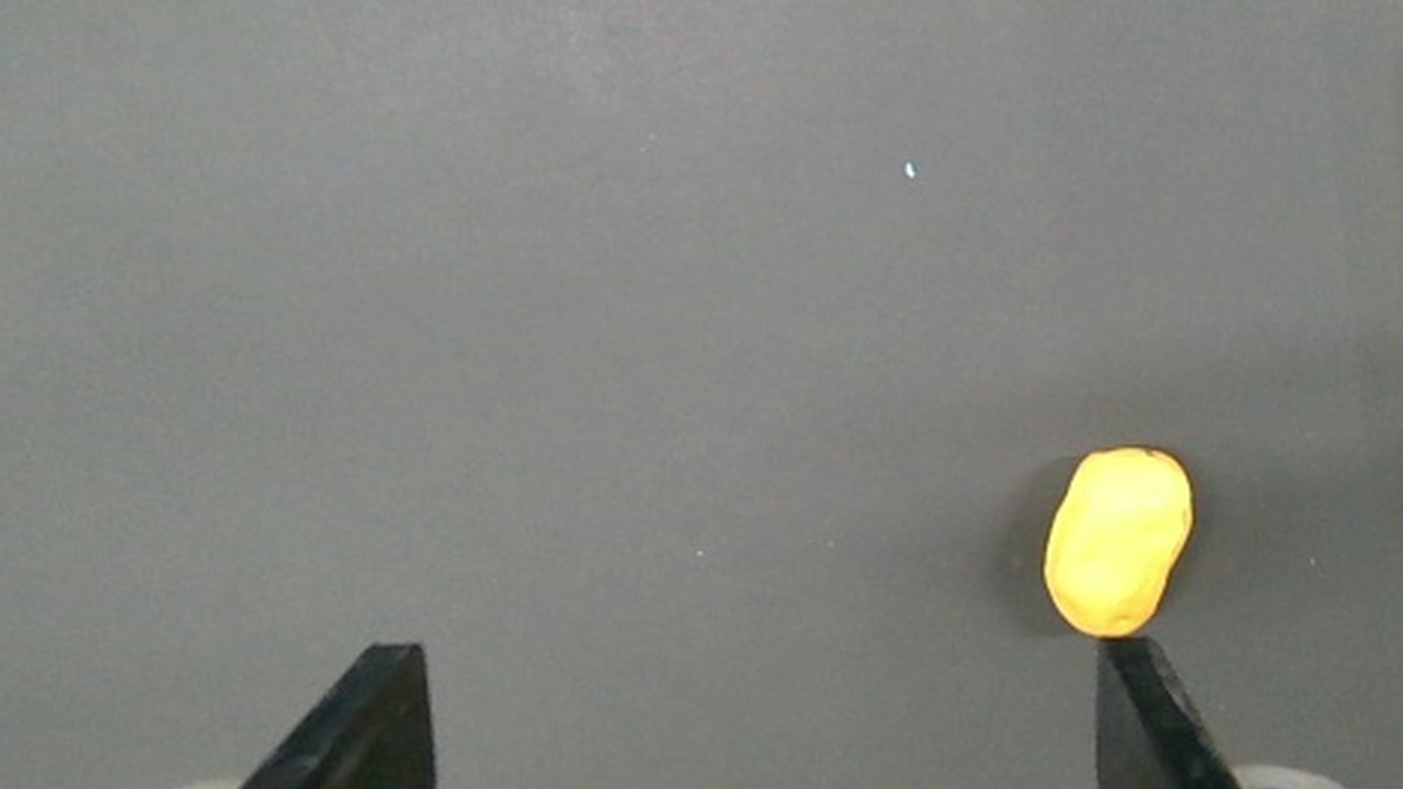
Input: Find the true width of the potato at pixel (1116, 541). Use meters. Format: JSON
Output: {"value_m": 0.059}
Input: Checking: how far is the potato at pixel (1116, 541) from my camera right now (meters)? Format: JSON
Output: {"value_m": 0.533}
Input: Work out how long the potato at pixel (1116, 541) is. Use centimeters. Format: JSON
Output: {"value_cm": 9.1}
